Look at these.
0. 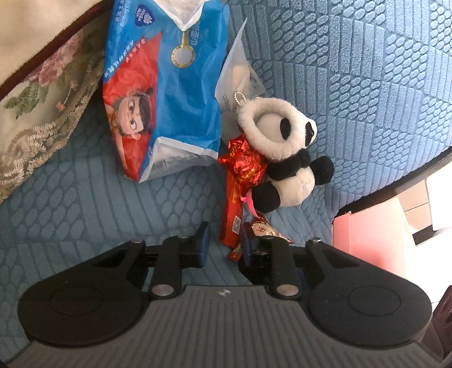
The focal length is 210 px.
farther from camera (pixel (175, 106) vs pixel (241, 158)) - Pixel (241, 158)
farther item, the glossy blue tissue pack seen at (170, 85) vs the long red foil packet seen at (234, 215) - The long red foil packet
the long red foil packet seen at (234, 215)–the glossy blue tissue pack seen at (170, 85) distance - 119 mm
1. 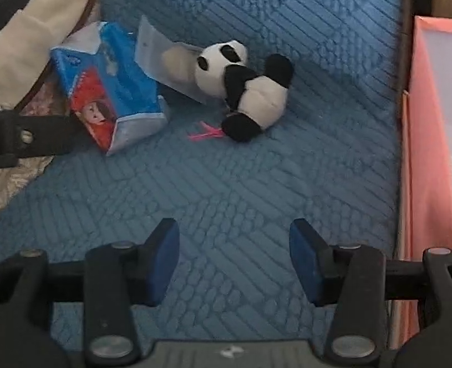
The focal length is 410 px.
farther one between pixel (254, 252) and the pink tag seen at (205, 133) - The pink tag seen at (205, 133)
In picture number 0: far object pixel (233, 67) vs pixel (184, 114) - Pixel (233, 67)
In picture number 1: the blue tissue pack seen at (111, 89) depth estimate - 435 mm
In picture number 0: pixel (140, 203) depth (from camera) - 147 mm
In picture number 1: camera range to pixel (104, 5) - 450 mm
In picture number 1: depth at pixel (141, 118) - 412 mm
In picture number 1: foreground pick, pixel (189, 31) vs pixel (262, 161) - Pixel (262, 161)
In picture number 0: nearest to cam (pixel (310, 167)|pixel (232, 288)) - Pixel (232, 288)
